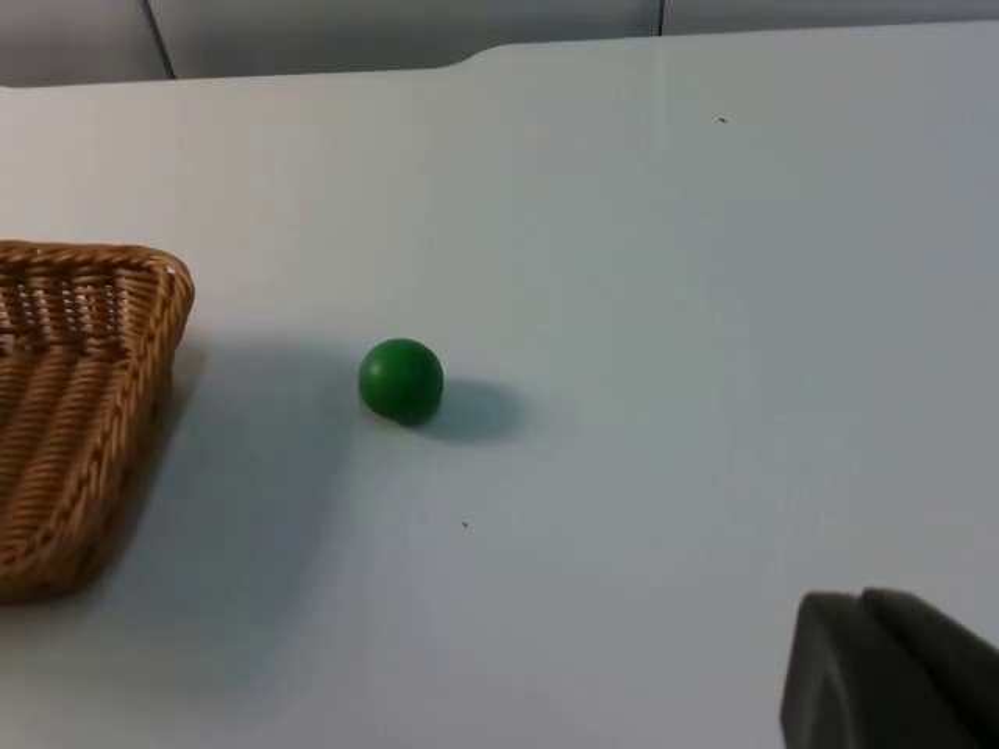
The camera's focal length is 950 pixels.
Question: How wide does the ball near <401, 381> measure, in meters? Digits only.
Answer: 0.044

